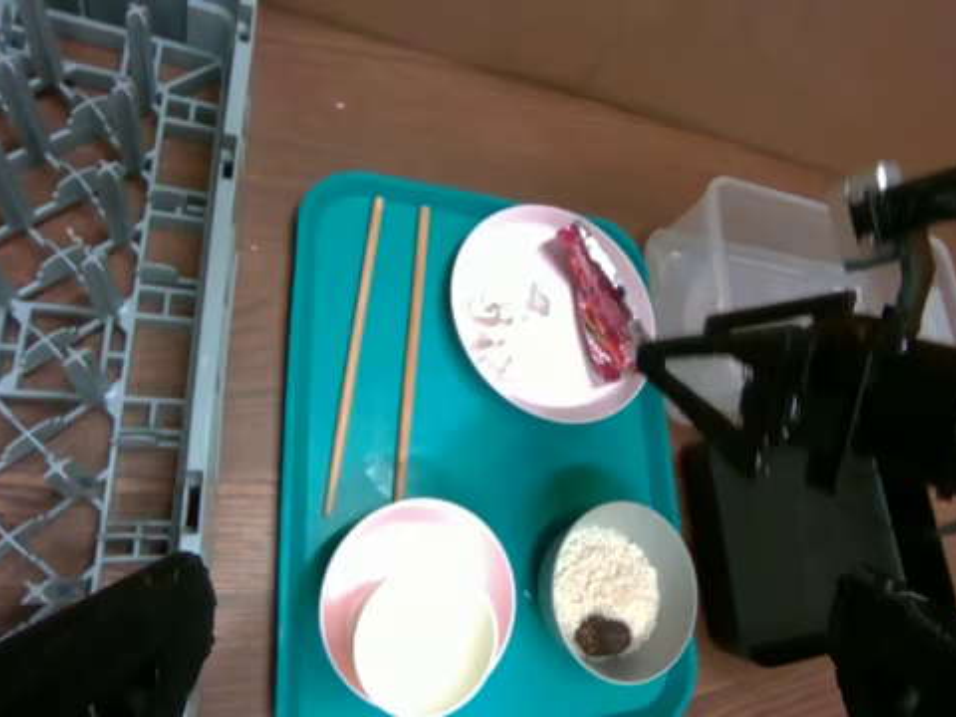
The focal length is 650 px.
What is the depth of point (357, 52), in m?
0.542
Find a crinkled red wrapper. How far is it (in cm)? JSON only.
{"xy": [604, 309], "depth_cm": 54.4}
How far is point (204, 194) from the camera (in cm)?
42.8
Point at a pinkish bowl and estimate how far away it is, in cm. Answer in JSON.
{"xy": [423, 530], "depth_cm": 40.6}
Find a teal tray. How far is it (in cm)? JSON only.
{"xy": [524, 469], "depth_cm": 48.8}
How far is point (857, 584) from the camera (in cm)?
8.9
